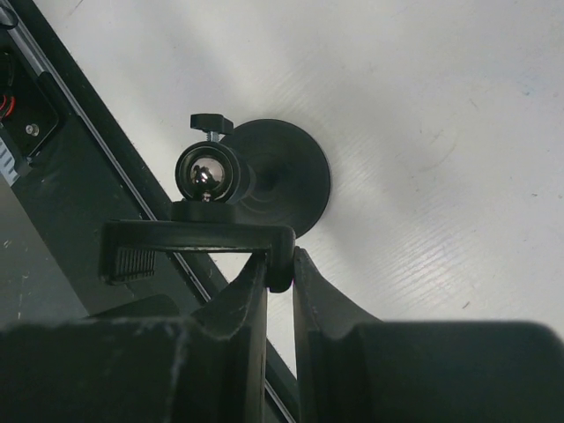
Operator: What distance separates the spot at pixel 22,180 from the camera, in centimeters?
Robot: About 40.4 cm.
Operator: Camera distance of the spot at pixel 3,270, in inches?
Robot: About 16.7 in.
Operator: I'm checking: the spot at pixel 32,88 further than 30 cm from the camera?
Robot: Yes.
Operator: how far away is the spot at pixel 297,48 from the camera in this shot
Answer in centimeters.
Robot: About 30.8 cm.
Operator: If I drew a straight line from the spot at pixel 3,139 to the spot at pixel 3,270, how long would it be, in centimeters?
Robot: About 16.0 cm.
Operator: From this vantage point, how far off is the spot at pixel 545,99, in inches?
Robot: About 10.2 in.
